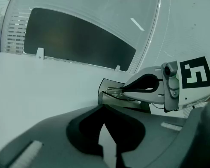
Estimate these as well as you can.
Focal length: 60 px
Which of point (77, 16) and point (112, 48) is the camera farther from?
1: point (77, 16)
2: point (112, 48)
2
What margin of depth does point (127, 43) have over point (116, 90)?
1: 45.8 centimetres
2: 13.6 centimetres
3: 83.8 centimetres
4: 25.0 centimetres
4
Is point (50, 68) further back in the scene than point (65, 58)?
1: No
2: Yes
1
Tell me how far into the scene point (144, 44) sits, measured from the camera.
1: 121.3 centimetres
2: 56.1 centimetres
3: 262.5 centimetres
2
